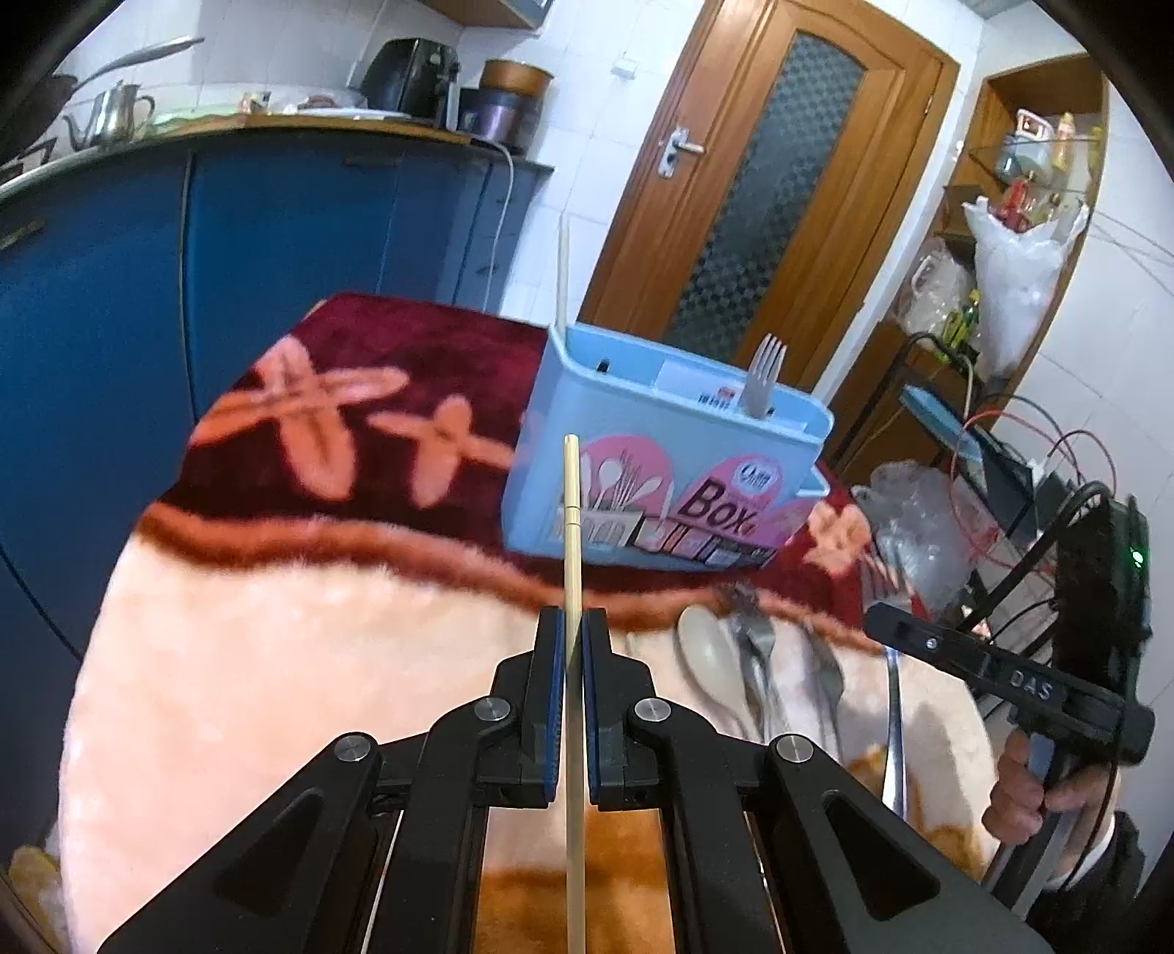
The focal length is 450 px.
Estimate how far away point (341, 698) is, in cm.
14.4
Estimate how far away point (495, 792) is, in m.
0.065
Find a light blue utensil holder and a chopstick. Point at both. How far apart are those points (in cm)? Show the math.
Light blue utensil holder: at (687, 481), depth ≈ 21.5 cm
Chopstick: at (572, 494), depth ≈ 13.8 cm
Offset in the image plane ≈ 5.5 cm
Depth offset = 21.5 - 13.8 = 7.7 cm
Distance = √(offset in the image plane² + depth offset²) = √(5.5² + 7.7²) = 9.5 cm
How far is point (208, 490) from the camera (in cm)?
18.4
